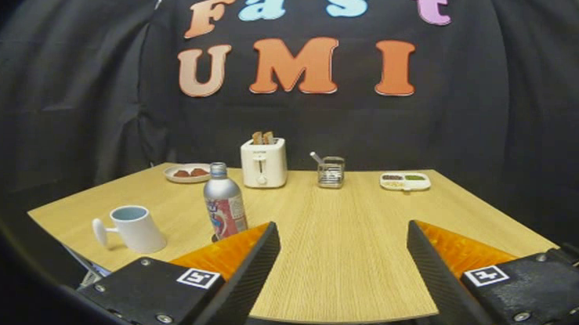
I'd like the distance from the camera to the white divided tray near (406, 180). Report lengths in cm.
76.7 cm
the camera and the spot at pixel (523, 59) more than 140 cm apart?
no
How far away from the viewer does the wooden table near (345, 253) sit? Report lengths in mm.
427 mm
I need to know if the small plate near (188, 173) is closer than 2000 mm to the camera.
yes
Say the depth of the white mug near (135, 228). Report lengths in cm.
34.6 cm
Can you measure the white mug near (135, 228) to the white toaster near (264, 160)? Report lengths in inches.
18.7 in
